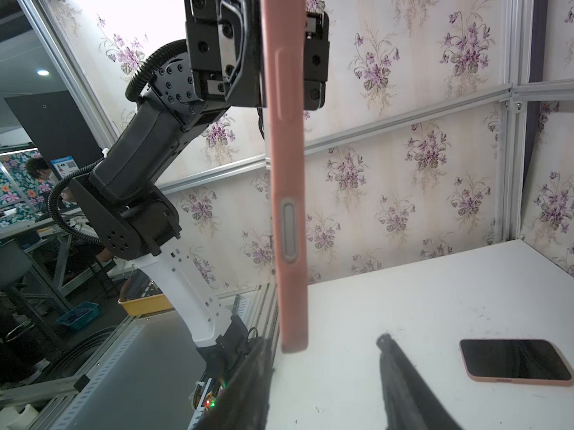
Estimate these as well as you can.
What's the approach-axis offset to the pink case located at (281, 69) from the fingertips? Use a full sentence.
=> To be level with the pink case located at (281, 69), the gripper must still advance 17 mm.
quick check: the pink case located at (281, 69) left or right of the tool tip
Use a full sentence.
=> From the hand's current position, the pink case located at (281, 69) is to the left.
